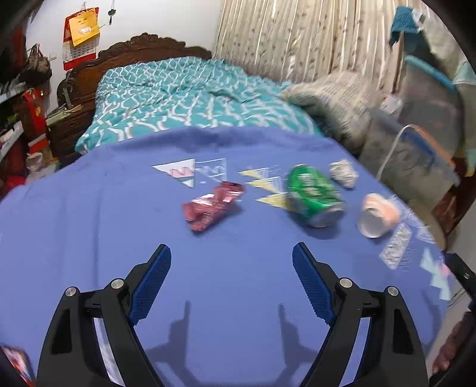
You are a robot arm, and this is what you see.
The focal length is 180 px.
- What depth would a depth sensor at the camera report for the white paper ball?
- Approx. 34.1cm
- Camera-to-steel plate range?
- I don't see a steel plate.
- Give the pixel coordinates of a pink paper cup.
- [378, 215]
- Point to the dented green can.
- [314, 195]
